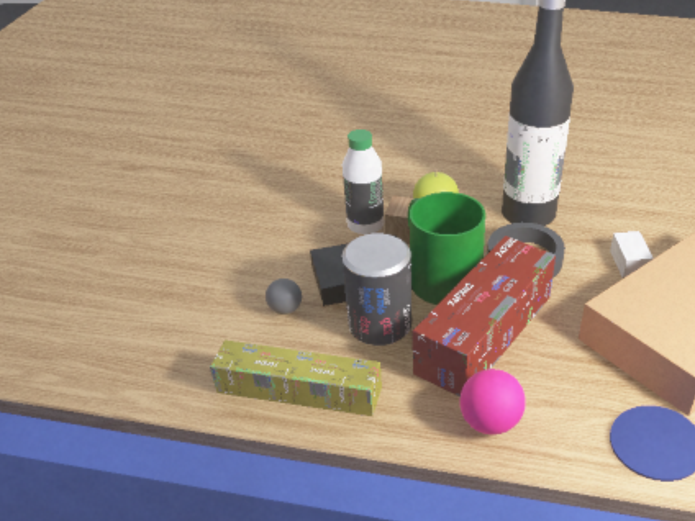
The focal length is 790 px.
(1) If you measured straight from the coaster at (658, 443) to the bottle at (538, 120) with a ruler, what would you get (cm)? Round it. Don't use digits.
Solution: forty-two centimetres
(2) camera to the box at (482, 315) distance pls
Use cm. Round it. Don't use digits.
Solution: eighty-three centimetres
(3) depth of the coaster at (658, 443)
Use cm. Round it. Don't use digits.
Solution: seventy-six centimetres
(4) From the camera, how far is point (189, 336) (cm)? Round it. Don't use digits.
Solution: ninety-three centimetres
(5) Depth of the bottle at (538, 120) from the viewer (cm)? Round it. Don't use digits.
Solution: ninety-six centimetres
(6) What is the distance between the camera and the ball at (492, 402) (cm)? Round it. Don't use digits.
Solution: seventy-five centimetres
